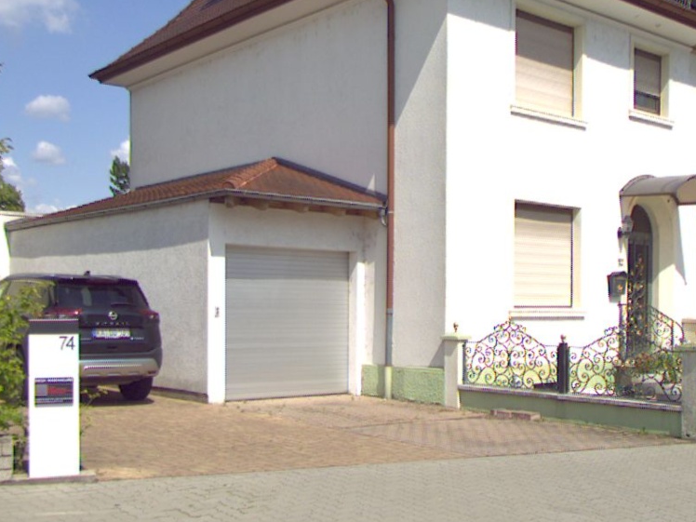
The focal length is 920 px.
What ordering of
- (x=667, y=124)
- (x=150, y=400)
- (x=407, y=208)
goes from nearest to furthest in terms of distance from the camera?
(x=150, y=400) → (x=407, y=208) → (x=667, y=124)

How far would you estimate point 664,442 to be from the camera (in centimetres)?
971

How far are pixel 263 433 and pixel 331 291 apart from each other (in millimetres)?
4576

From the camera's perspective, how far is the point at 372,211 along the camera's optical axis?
549 inches

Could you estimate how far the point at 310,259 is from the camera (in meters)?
13.8

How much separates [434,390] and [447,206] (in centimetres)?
249

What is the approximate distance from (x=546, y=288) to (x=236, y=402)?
5291mm

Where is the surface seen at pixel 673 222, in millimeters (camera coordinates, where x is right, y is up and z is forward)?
(5799, 637, 16719)

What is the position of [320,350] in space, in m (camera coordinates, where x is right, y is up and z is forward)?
(-0.42, -1.30, 13.87)

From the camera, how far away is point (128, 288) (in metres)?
12.2

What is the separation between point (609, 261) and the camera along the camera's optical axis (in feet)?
50.5

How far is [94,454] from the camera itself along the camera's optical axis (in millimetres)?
8062

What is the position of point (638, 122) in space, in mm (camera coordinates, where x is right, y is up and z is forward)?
(4958, 2263, 16044)

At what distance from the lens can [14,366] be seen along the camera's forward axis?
7186mm

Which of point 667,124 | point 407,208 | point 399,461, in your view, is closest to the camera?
point 399,461

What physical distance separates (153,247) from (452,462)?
697cm

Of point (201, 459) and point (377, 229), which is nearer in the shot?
point (201, 459)

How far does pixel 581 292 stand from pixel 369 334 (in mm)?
3576

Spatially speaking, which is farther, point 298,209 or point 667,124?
point 667,124

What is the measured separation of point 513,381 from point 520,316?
1.39 m

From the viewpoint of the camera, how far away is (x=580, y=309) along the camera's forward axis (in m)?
14.8

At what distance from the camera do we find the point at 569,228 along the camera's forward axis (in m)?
15.0

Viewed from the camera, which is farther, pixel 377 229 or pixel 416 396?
pixel 377 229
